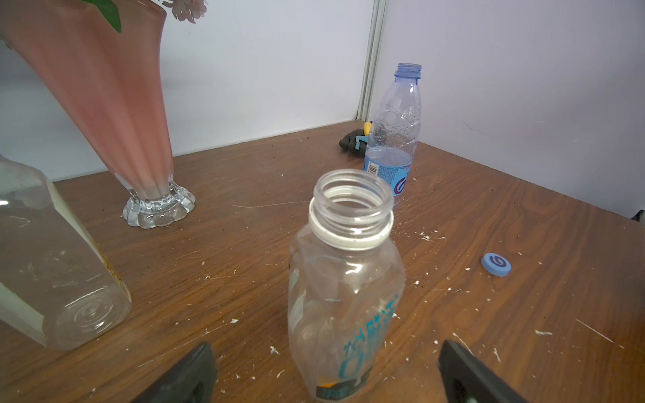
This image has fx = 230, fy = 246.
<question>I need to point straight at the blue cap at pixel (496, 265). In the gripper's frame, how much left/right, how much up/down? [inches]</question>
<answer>right 8.9, down 3.7</answer>
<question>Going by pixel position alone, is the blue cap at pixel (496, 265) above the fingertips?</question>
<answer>yes</answer>
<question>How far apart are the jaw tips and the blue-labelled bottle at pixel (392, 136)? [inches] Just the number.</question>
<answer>10.8</answer>
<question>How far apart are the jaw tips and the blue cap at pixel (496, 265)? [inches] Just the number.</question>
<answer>11.9</answer>
